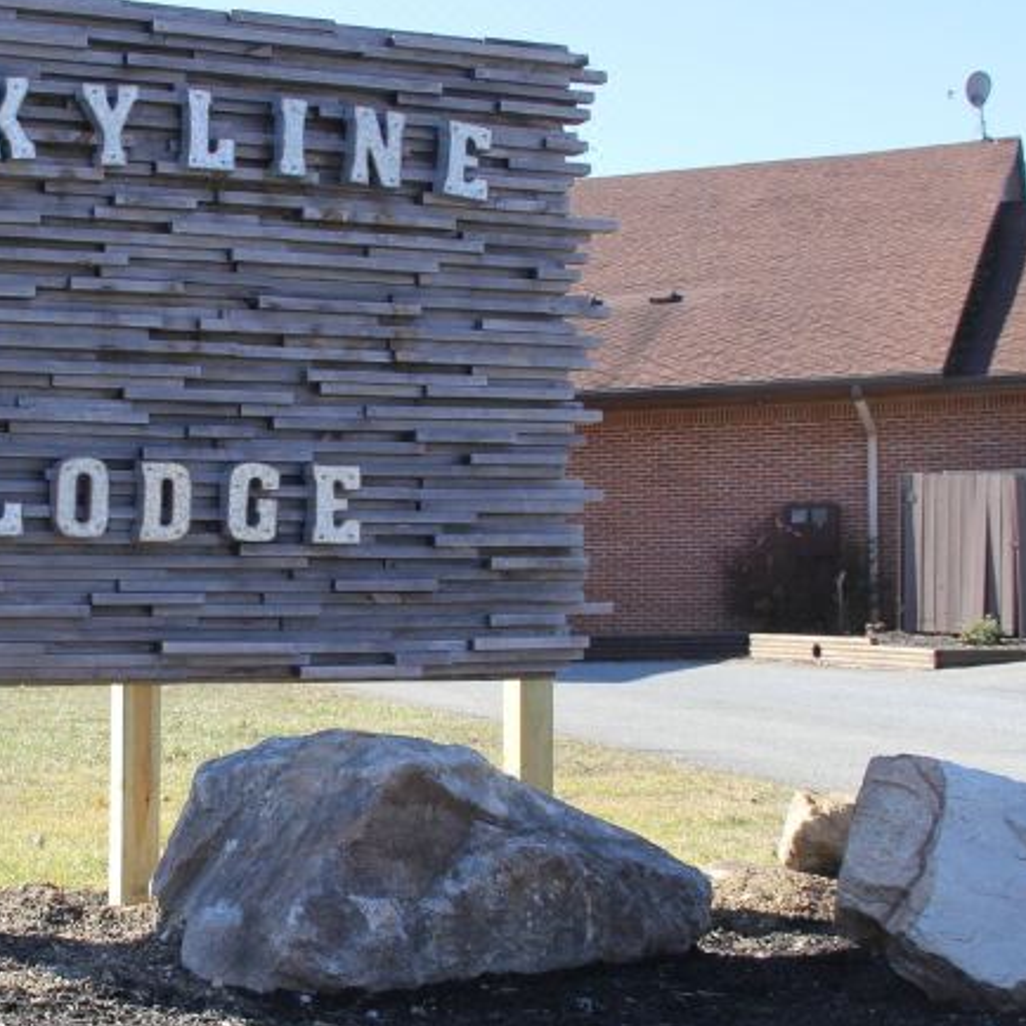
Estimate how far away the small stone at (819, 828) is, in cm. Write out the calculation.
Opposite edges: (824, 792), (805, 875)
Physical span ≈ 30.3 cm
Apparent span = √((824 - 805)² + (875 - 792)²) = 85 px
Focal length ≈ 2000 px
Depth = focal length × physical span / apparent span = 2000 × 30.3 / 85 = 712.9 cm
